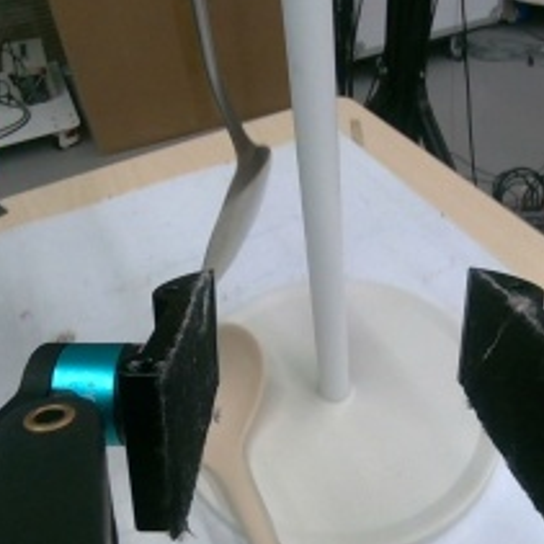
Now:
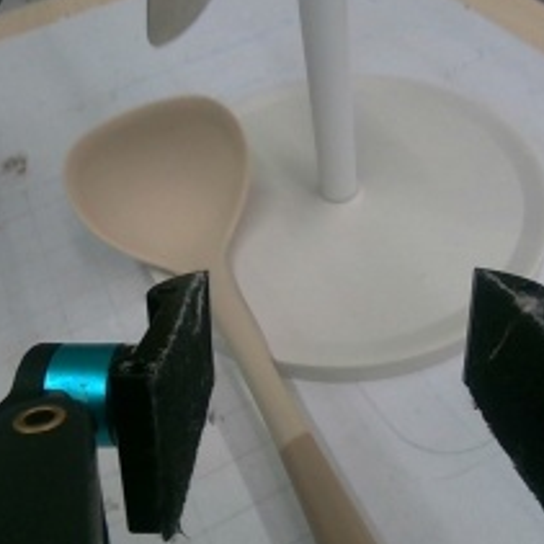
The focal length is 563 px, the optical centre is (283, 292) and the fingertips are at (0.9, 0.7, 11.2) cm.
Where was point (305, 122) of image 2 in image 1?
[307, 319]
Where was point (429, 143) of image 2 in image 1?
[408, 348]
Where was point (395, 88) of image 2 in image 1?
[382, 294]
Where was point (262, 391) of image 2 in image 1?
out of view
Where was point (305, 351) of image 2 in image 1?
[305, 540]
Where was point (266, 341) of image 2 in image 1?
[274, 526]
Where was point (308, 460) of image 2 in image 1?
out of view
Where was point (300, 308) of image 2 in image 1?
[302, 498]
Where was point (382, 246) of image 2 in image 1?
[370, 443]
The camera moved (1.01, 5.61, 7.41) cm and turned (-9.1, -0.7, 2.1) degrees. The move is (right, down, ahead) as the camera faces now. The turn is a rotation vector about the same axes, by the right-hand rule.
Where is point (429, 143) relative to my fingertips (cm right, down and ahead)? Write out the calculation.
In image 1: (408, 348)
Lens distortion: small
With the camera's turn undone = (408, 348) rotated by (9.1, 0.7, -2.1) degrees = (415, 254)
Parallax in y = 254 − 143 = 111 px
Pixels from centre = 254 − 292 = -38 px
Depth = (focal length × move down − pixels from centre × move ahead) / parallax = (563 × 5.61 − (-38) × 7.41) / 111 = (3158.43 − (-281.58)) / 111 = 3440.01 / 111 = 31.0 cm
Right of the camera = (x − centre x) × depth / focal length = (429 − 283) × 31.0 / 563 = 8.0 cm
Down from the camera = (y − centre y) × depth / focal length = (143 − 292) × 31.0 / 563 = -8.2 cm
From the fingertips = (right, down, depth) − fingertips = (8.0, -8.2, 31.0) − (0.9, 0.7, 11.2) = (7.1, -8.9, 19.8) cm
Between the fingers? no
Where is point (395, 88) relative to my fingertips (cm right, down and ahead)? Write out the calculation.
In image 1: (382, 294)
Lens distortion: small
With the camera's turn undone = (382, 294) rotated by (9.1, 0.7, -2.1) degrees = (389, 200)
Parallax in y = 200 − 88 = 112 px
Pixels from centre = 200 − 292 = -92 px
Depth = (focal length × move down − pixels from centre × move ahead) / parallax = (563 × 5.61 − (-92) × 7.41) / 112 = (3158.43 − (-681.72)) / 112 = 3840.15 / 112 = 34.3 cm
Right of the camera = (x − centre x) × depth / focal length = (395 − 283) × 34.3 / 563 = 6.8 cm
Down from the camera = (y − centre y) × depth / focal length = (88 − 292) × 34.3 / 563 = -12.4 cm
From the fingertips = (right, down, depth) − fingertips = (6.8, -12.4, 34.3) − (0.9, 0.7, 11.2) = (5.9, -13.1, 23.1) cm
Between the fingers? no
